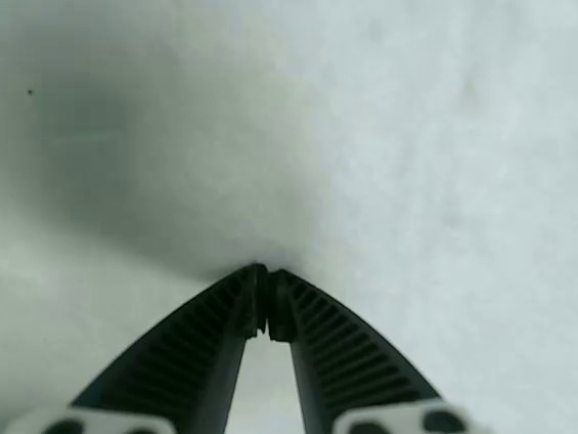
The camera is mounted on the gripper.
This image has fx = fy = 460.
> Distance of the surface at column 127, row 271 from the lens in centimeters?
The camera is 15.0 centimeters from the surface at column 127, row 271.
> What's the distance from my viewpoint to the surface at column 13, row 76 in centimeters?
Maybe 11.9 centimeters.
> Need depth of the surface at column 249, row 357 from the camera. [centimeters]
I'd estimate 16.3 centimeters.
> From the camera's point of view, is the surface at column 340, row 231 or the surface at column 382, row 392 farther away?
My answer is the surface at column 340, row 231.
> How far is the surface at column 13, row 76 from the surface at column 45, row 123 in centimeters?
Somewhere around 1.4 centimeters.
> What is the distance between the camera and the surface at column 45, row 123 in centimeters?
Roughly 12.6 centimeters from the viewpoint.
